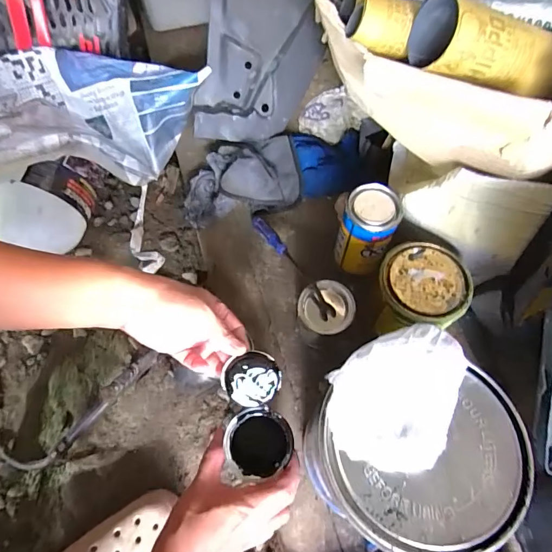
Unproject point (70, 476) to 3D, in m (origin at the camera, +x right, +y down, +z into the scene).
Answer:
(-0.284, 0.278, 0.553)

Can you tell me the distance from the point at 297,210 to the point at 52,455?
0.515 meters

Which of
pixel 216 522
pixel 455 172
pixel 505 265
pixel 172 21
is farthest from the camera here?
pixel 172 21

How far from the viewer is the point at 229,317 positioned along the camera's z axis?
1.427 ft

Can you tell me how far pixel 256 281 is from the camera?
0.621 m

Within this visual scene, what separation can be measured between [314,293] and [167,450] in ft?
1.009

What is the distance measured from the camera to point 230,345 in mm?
413

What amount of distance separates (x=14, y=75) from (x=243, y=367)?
25.09 inches

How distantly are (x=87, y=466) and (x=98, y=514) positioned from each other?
63mm

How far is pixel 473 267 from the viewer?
504mm

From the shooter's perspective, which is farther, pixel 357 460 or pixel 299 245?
pixel 299 245

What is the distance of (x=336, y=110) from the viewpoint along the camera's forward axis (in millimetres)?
752

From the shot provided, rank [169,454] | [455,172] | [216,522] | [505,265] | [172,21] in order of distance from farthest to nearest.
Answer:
[172,21]
[169,454]
[505,265]
[455,172]
[216,522]

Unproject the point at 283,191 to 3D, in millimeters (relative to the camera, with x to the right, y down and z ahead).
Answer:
(13, -139, 658)

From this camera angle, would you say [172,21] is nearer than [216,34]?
No

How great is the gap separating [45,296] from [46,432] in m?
0.345

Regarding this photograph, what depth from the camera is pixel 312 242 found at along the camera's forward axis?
654 mm

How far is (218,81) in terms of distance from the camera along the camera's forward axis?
2.219 ft

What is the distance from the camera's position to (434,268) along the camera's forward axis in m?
0.471

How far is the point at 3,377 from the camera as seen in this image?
626 mm

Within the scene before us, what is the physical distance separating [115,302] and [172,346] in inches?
3.29

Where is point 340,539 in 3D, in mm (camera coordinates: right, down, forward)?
(75, 309, 468)
